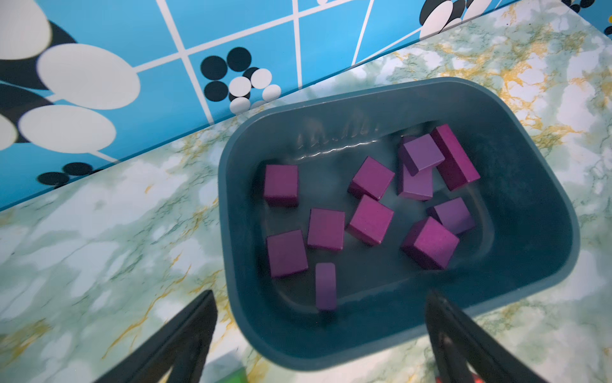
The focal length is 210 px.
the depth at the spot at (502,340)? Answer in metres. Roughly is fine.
Roughly 0.18 metres.
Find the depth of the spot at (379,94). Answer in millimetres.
I'd say 184 millimetres.
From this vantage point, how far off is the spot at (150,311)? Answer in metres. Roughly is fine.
About 0.17 metres.
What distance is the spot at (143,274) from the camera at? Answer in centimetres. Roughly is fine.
That's 18 centimetres.
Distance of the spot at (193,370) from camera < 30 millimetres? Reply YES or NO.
NO
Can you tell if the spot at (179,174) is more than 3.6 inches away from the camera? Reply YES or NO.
YES
